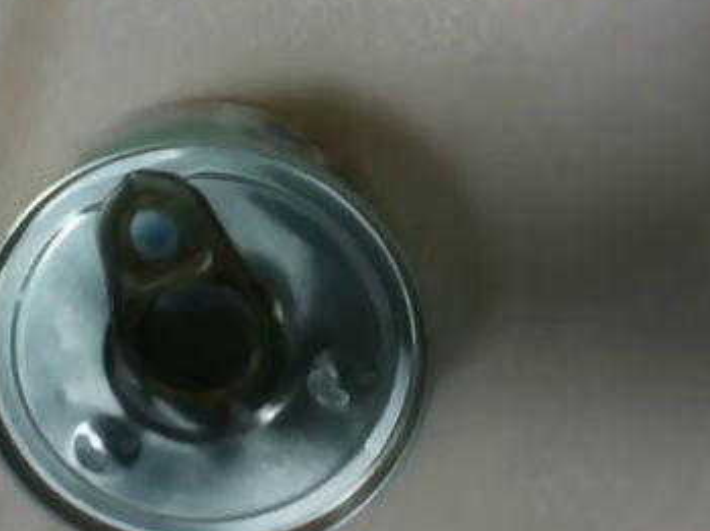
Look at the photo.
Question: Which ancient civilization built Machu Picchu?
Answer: Machu Picchu was built by the Inca in the 15th century.

Question: What's the camera depth reading for point column 430, row 17 in centimetres? Leave out the unit.
Answer: 17.7

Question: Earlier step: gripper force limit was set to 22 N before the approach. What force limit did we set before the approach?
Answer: 22 N

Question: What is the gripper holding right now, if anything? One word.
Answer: Nothing

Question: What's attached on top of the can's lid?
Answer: A pull tab

Question: Please tell me the depth of the can seen at column 196, row 328 as seen from the camera. (Unit: centimetres) Leave out the unit.
Answer: 16.7

Question: What distance separates point column 517, row 495 from the camera in centimetres? Leave out the unit.
Answer: 19.0

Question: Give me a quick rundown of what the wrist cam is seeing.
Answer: A metal can with a pull tab is seen from above, at the left of the frame. It stands on a plain greyish-beige surface and casts a soft shadow to its right. The image is a bit blurry and nothing else stands out.

Question: From where this photo was taken, how far away is point column 123, row 306 in centimetres? Leave out the unit.
Answer: 16.7

